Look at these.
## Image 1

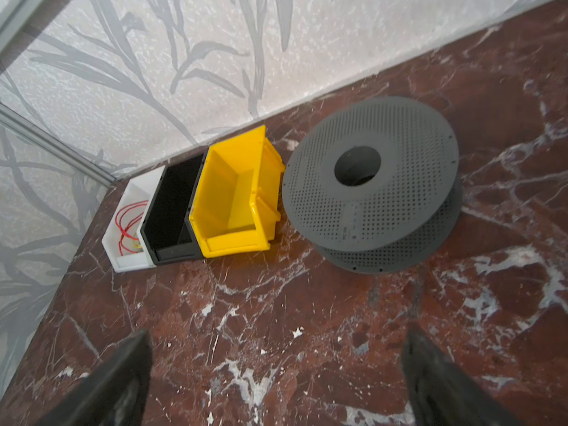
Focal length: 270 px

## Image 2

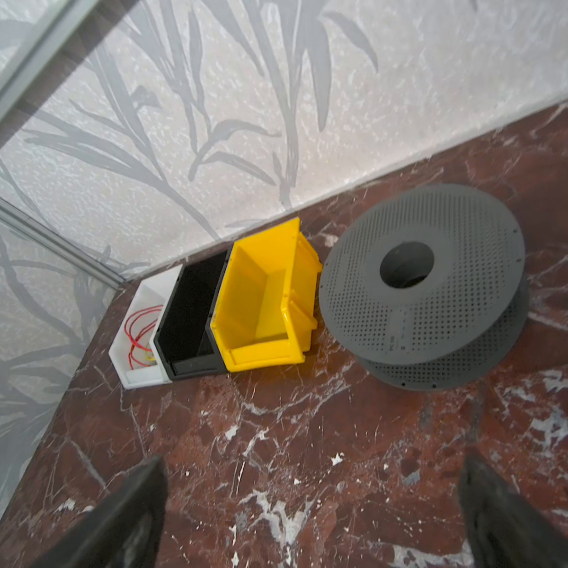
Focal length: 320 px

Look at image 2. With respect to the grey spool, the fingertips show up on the left side of the frame.
